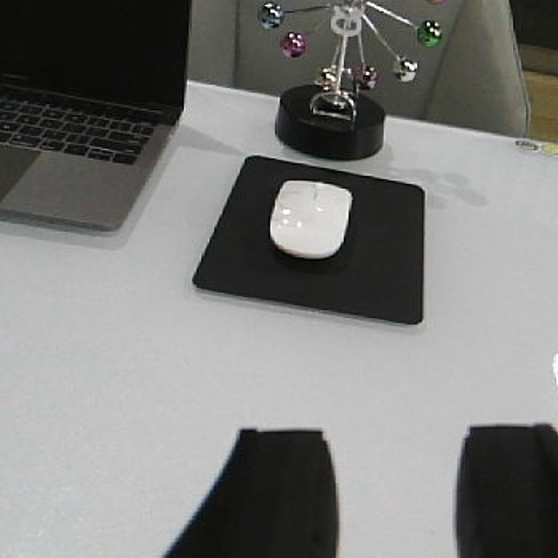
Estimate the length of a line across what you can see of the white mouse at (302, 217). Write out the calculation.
True span ~ 5.7 cm
Edges: (273, 212), (346, 226)
Span in pixels = sqrt((346 - 273)**2 + (226 - 212)**2) = 74 px
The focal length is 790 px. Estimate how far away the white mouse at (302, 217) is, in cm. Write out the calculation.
Distance from the camera = focal length * true span / span in pixels = 790 * 5.7 / 74 = 60.9 cm
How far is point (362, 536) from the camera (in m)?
0.404
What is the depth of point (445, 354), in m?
0.535
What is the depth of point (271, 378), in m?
0.486
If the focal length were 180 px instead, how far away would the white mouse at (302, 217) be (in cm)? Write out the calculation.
Distance from the camera = focal length * true span / span in pixels = 180 * 5.7 / 74 = 13.9 cm
